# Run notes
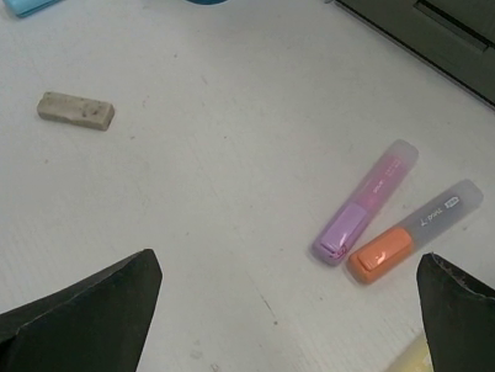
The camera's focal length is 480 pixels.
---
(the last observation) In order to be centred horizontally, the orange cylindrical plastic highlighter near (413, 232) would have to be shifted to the left.
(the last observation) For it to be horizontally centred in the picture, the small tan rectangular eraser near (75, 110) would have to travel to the right.
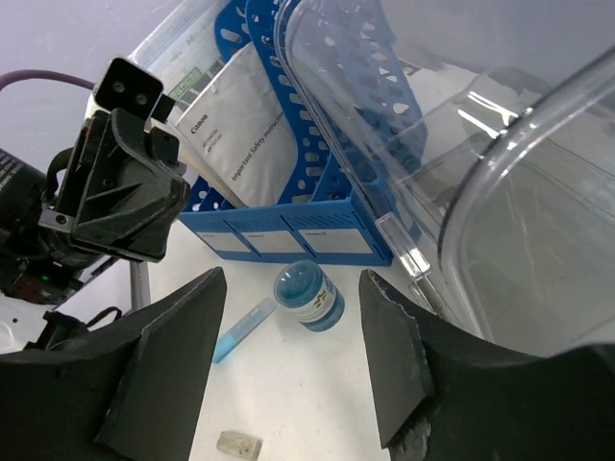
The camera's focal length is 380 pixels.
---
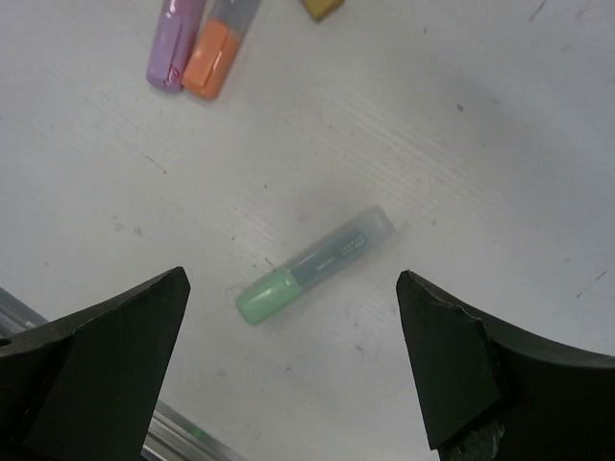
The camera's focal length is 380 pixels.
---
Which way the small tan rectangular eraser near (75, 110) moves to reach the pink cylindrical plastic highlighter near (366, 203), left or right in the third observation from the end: right.
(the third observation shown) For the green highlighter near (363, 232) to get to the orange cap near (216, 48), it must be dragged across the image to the left.
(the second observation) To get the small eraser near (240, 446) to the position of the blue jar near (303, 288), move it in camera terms 7.1 centimeters right, 17.4 centimeters up and 1.6 centimeters forward.
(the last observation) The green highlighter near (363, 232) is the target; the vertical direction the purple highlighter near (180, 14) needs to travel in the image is down.
